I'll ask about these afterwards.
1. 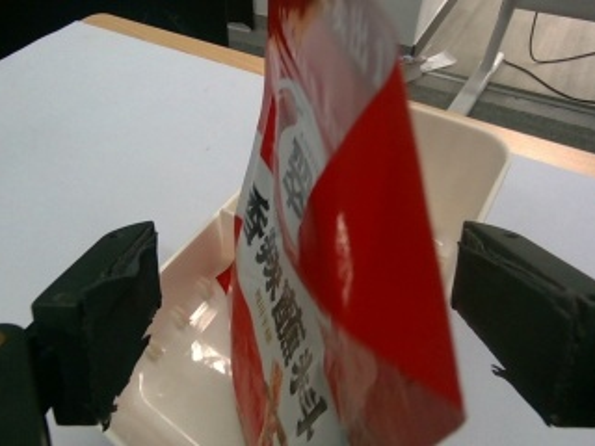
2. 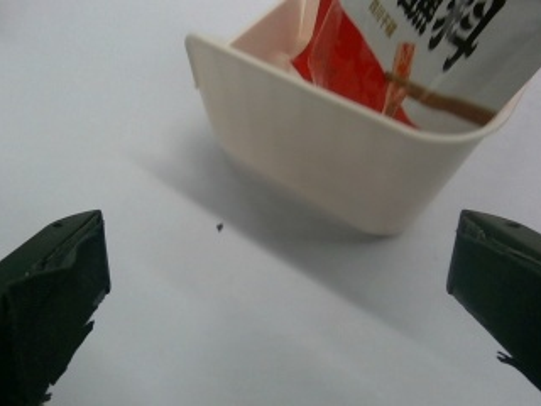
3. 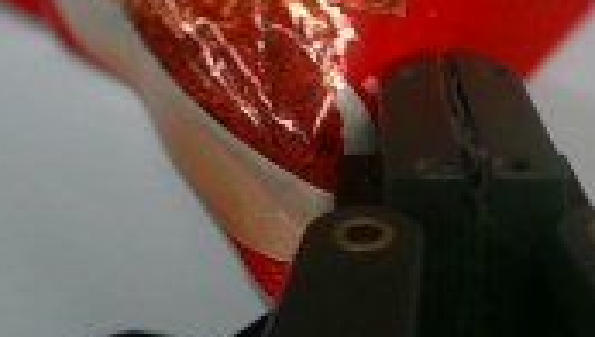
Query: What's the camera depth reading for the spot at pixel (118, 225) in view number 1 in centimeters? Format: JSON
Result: {"value_cm": 31.9}
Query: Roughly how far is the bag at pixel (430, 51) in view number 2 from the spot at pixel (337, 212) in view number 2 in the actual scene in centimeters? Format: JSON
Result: {"value_cm": 8.7}
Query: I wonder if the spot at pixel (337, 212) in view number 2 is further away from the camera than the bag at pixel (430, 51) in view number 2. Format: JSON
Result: {"value": true}
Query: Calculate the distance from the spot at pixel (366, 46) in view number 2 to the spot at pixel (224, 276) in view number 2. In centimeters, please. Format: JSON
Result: {"value_cm": 13.6}
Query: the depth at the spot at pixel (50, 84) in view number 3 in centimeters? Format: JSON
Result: {"value_cm": 12.1}
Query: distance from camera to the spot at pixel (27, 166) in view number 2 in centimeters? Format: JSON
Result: {"value_cm": 23.3}
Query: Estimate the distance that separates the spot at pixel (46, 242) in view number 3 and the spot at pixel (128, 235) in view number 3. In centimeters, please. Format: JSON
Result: {"value_cm": 1.3}
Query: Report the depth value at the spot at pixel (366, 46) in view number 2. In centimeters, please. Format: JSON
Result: {"value_cm": 18.3}
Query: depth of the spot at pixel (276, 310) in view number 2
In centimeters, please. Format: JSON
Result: {"value_cm": 18.5}
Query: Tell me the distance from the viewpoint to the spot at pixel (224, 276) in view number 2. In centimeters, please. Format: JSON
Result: {"value_cm": 19.4}
